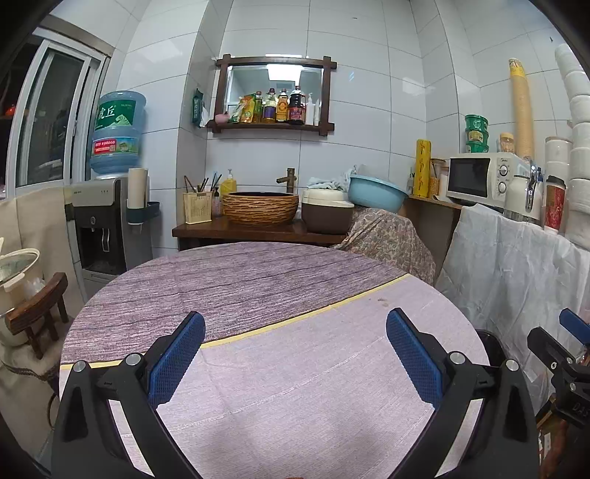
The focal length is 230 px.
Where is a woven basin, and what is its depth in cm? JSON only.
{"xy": [260, 207], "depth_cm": 96.4}
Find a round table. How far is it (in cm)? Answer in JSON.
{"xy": [257, 368], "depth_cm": 25.2}
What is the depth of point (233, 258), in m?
0.610
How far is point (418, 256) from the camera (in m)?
1.031
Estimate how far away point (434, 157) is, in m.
1.172
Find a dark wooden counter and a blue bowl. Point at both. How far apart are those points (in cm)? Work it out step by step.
Dark wooden counter: at (236, 230), depth ≈ 96.4 cm
Blue bowl: at (375, 193), depth ≈ 101.9 cm
Offset across the image ≈ 66.8 cm
Depth offset = 101.9 - 96.4 = 5.5 cm
Straight-line distance = √(offset across the image² + depth offset²) = √(66.8² + 5.5²) = 67.0 cm
